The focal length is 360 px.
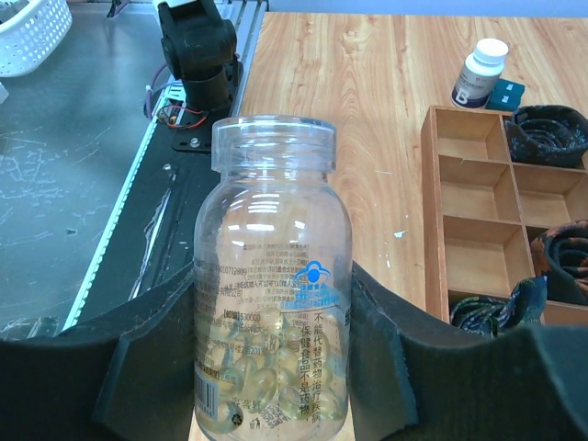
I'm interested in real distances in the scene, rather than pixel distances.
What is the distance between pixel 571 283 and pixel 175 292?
0.34m

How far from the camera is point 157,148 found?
0.50 metres

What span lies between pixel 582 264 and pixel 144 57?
68.2cm

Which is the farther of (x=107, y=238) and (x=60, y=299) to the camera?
(x=107, y=238)

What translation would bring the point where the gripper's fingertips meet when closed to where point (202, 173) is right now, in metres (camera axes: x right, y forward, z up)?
(-0.111, 0.326, 0.079)

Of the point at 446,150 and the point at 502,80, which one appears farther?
the point at 502,80

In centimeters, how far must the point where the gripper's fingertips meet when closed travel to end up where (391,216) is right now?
31.2

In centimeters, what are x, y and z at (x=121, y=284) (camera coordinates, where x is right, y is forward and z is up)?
(-18.8, 39.4, -7.3)

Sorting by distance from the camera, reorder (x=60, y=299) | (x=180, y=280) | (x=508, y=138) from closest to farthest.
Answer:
(x=180, y=280)
(x=60, y=299)
(x=508, y=138)

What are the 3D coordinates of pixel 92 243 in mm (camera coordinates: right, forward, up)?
(-236, 421, -30)

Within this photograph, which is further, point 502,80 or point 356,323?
point 502,80

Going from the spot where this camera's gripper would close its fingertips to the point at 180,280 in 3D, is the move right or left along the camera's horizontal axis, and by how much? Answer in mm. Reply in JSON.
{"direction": "left", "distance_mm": 29}

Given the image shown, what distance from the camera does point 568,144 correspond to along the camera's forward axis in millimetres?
418

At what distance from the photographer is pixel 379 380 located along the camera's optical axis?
0.08 metres

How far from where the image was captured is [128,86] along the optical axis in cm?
57.1

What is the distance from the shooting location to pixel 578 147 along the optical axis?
38.6cm

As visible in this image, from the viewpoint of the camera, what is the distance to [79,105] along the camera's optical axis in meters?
0.55

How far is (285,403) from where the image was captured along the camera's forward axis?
3.66 inches

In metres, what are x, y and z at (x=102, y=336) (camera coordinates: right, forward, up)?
(-0.037, 0.070, -0.023)

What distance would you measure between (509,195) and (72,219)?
0.52 meters

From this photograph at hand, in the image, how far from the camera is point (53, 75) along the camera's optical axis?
591 mm

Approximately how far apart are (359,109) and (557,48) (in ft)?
1.23

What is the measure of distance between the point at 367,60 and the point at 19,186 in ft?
1.81

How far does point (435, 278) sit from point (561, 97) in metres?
0.40

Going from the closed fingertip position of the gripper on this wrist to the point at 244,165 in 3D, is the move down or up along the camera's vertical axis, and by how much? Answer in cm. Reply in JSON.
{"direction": "up", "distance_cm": 3.4}

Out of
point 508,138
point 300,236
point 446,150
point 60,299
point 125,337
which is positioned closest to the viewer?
point 125,337

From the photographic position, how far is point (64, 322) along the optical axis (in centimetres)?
37.3
